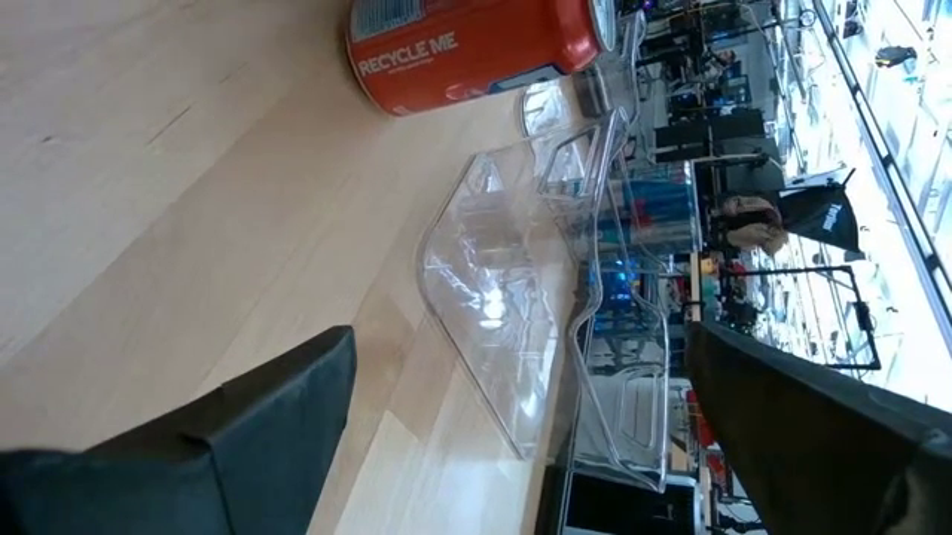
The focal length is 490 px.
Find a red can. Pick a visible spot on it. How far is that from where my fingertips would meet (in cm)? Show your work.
Where the fingertips would meet: pixel (515, 352), depth: about 10.9 cm
Red can: pixel (476, 46), depth: about 22.7 cm
Ahead = object depth - fingertip depth = 22.7 - 10.9 = 11.8 cm
Right of the fingertips: about -0.6 cm
Down from the fingertips: about -12.3 cm
Distance = sqrt(ahead^2 + right^2 + down^2) = sqrt(11.8^2 + (-0.6)^2 + (-12.3)^2) = 17.1 cm
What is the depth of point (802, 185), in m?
3.071
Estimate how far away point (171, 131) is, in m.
0.170
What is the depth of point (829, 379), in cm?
7.6
